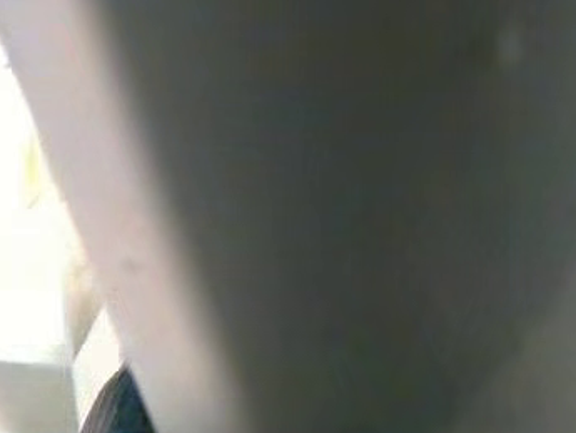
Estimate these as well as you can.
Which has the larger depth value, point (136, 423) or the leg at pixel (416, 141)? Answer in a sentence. Comparing point (136, 423) with the leg at pixel (416, 141), the object at greater depth is point (136, 423).
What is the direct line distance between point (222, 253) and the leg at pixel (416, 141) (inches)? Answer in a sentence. The real-world distance between point (222, 253) and the leg at pixel (416, 141) is approximately 0.6 in.
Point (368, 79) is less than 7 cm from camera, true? Yes
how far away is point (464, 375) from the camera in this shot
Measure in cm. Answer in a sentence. In this image, the depth of point (464, 375) is roughly 5.1 cm.
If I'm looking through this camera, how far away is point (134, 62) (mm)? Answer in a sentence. Point (134, 62) lies at roughly 43 mm from the camera.
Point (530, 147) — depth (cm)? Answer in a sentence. In this image, the depth of point (530, 147) is roughly 4.2 cm.
